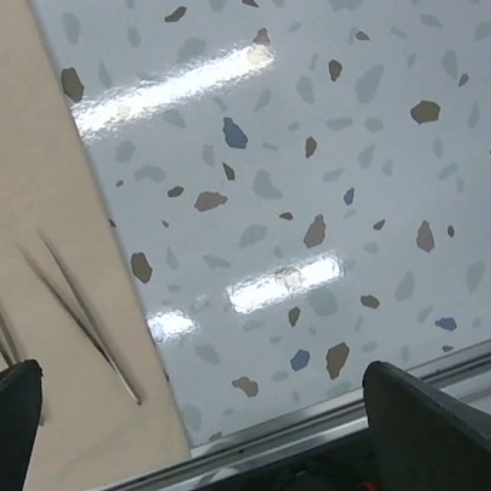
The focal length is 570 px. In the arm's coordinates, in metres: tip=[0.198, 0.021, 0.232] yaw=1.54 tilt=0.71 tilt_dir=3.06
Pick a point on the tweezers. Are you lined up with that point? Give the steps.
Tweezers: at (86, 321)
Where the gripper would land if it went straight down: (191, 281)
Error right in the picture ≈ -0.069 m
Error up in the picture ≈ -0.025 m
Picture right, in the arm's axes = (cos(yaw), sin(yaw)) = (cos(1.54), sin(1.54)) = (0.031, 1.000)
Picture up, in the arm's axes = (-sin(yaw), cos(yaw)) = (-1.000, 0.031)
Move = error right × picture right + error up × picture up = -0.069 × (0.031, 1.000) + (-0.025) × (-1.000, 0.031) = (0.023, -0.070) m
New position = tip + move = (0.198, 0.021) + (0.023, -0.070) = (0.221, -0.049) m
Distance to move = √(0.023² + (-0.070)²) = 0.074 m
Lined up (within 0.02 m)? 0.074 ≥ 0.02, so no
